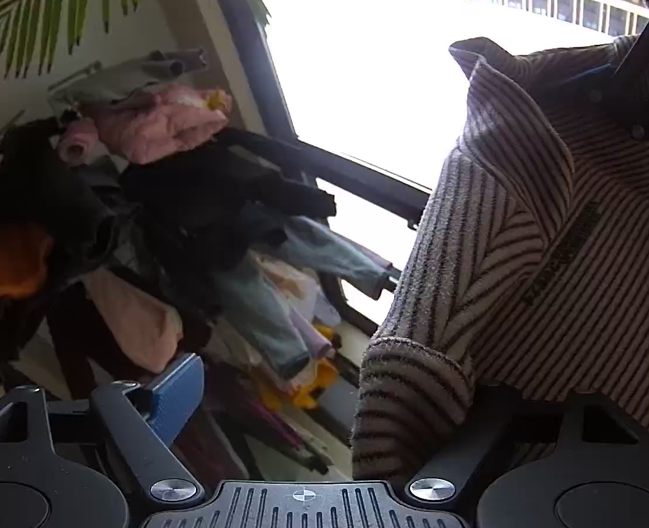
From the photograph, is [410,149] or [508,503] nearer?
[508,503]

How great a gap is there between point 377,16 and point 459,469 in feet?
5.060

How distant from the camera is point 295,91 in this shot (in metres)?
1.661

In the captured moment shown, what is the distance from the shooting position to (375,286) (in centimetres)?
131.5

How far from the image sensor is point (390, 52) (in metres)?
1.402

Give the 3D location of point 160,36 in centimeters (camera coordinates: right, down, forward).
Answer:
(-53.0, -74.7, 123.7)

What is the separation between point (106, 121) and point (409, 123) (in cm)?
104.5

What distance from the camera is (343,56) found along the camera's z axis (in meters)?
1.492

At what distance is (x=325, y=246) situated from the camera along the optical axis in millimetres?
1392

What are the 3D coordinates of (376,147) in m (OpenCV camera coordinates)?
(0.204, -0.448, 1.652)

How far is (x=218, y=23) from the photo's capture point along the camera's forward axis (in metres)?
1.250

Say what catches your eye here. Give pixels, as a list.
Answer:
- bright window (359, 43)
- crowded clothes rack (147, 244)
- orange garment (18, 261)
- striped sweater (595, 291)
- pink padded jacket (159, 126)

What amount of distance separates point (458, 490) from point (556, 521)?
1.8 cm

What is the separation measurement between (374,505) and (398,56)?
155.5 cm

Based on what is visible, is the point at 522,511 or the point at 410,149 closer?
the point at 522,511

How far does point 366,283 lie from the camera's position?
1.321 metres

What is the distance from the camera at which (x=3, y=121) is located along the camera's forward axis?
101.0 cm
